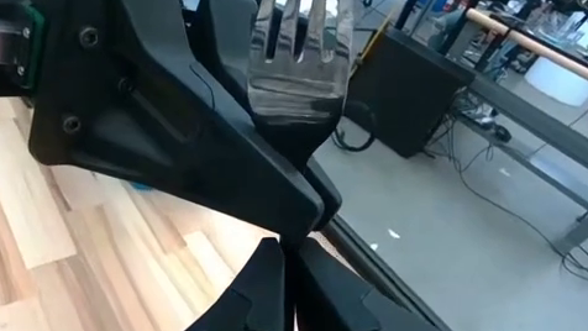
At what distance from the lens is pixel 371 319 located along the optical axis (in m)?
0.064

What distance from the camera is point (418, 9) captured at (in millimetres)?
3555

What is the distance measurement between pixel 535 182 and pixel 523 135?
0.455 meters

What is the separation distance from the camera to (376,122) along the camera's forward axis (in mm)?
2483

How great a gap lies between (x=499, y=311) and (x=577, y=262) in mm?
862

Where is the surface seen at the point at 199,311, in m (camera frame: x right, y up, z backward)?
(-0.083, -0.128, -0.338)

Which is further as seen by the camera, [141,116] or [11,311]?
[11,311]

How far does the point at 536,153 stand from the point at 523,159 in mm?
178

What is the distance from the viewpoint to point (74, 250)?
1.103 feet

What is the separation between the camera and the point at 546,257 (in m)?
2.258

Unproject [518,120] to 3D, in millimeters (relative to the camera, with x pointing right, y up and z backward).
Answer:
(1220, 244, -2335)

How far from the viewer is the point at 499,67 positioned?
2.687m

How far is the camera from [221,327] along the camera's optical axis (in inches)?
2.32

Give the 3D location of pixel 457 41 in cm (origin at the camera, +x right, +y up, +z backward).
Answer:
(99.2, 75.7, -259.7)

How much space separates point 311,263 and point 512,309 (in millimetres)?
2082

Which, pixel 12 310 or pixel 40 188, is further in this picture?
pixel 40 188

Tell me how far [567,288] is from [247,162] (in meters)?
2.503

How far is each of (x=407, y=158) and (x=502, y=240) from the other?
0.685 m

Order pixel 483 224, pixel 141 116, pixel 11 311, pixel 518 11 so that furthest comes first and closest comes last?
pixel 518 11, pixel 483 224, pixel 11 311, pixel 141 116

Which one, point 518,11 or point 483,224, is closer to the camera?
point 483,224

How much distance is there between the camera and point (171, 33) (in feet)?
0.348

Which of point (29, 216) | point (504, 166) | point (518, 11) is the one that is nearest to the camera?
point (29, 216)

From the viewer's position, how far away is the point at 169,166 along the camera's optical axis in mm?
110
